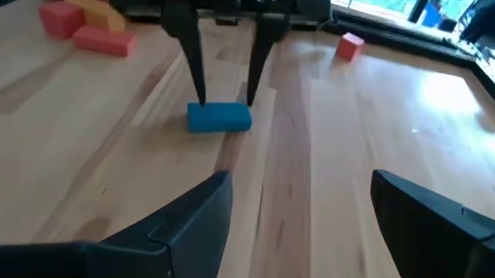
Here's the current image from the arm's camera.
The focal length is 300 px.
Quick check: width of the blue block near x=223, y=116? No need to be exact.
around 3 cm
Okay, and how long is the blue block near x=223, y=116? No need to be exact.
around 6 cm
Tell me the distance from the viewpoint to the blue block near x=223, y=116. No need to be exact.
around 29 cm
